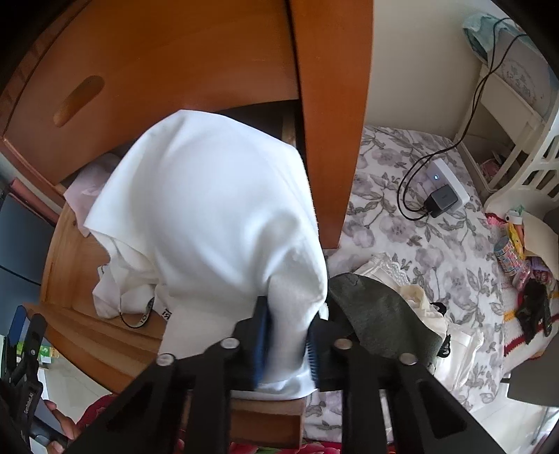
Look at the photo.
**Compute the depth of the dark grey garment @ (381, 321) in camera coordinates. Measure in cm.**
22.4 cm

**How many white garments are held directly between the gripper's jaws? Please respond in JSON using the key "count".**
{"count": 1}

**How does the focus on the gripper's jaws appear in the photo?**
Blurred and out of focus.

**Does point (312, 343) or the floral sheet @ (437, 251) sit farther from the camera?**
The floral sheet @ (437, 251)

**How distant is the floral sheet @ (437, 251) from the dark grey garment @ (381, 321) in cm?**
22.4 cm

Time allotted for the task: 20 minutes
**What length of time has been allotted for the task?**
20 minutes.

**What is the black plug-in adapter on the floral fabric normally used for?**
It is normally used to supply electrical power to a device from an outlet.

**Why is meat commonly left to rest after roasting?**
Resting allows the juices to redistribute, so that the meat remains moist when it is carved.

